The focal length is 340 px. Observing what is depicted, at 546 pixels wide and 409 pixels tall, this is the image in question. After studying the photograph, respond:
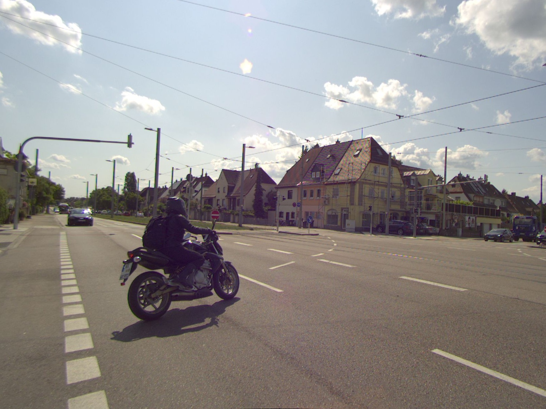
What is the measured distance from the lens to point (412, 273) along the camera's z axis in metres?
8.11

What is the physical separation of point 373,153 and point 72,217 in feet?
117

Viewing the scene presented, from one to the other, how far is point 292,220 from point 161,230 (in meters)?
48.3

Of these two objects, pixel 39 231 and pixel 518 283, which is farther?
pixel 39 231

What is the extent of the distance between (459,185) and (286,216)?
3549 cm

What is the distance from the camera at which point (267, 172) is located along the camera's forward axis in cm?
7088

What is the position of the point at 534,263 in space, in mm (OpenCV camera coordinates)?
(9284, 2022, 11722)

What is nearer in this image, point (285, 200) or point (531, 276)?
point (531, 276)

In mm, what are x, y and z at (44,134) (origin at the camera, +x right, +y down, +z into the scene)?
(-13624, -4013, 20342)

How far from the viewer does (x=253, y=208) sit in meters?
59.5

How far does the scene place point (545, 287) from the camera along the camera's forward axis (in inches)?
283

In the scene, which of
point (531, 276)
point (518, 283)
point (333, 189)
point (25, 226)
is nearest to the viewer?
point (518, 283)

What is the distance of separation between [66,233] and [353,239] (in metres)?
15.0

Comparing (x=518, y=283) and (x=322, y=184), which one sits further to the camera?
(x=322, y=184)

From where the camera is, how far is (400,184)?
4783cm

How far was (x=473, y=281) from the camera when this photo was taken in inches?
295

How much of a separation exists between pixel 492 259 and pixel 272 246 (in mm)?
8275

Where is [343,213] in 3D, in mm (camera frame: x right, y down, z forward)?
(10483, 1220, 49771)

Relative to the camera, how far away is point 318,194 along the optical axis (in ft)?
159

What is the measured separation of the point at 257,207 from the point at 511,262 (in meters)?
48.9

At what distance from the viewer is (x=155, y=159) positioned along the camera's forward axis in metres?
31.3

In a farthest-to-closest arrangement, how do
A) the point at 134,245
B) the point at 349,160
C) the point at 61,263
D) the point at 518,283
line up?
the point at 349,160 > the point at 61,263 > the point at 518,283 > the point at 134,245

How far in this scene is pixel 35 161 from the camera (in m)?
57.5
